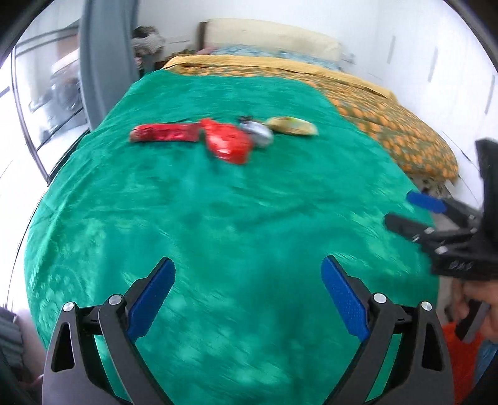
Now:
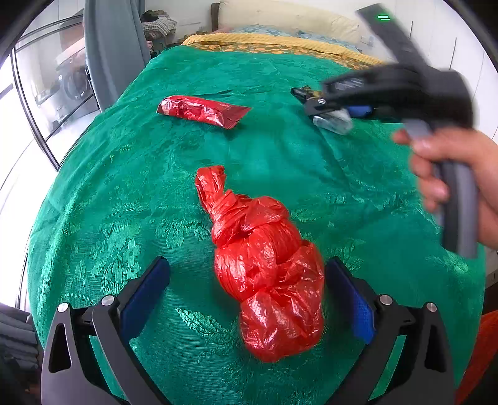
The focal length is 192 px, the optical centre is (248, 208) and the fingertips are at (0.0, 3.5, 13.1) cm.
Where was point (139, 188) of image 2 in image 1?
[111, 196]
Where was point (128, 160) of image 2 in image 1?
[104, 176]
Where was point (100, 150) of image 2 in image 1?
[85, 166]
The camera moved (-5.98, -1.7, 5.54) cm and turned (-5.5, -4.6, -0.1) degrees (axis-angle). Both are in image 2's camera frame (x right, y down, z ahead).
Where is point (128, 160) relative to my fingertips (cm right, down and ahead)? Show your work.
In image 1: (104, 176)
Lens distortion: too large to triangulate
Depth: about 16.8 cm
Right of the camera: about -12.7 cm
Down from the camera: about -5.0 cm
Offset = (right, down, depth) - fingertips = (-12.7, -5.0, 16.8) - (0.0, 3.5, 13.1) = (-12.7, -8.5, 3.7) cm
Between the fingers? no
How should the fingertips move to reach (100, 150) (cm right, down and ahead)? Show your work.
In image 1: (85, 166)
Lens distortion: too large to triangulate
Depth: about 18.2 cm
Right of the camera: about -19.1 cm
Down from the camera: about -7.5 cm
Offset = (right, down, depth) - fingertips = (-19.1, -7.5, 18.2) - (0.0, 3.5, 13.1) = (-19.1, -11.0, 5.1) cm
Between the fingers? no
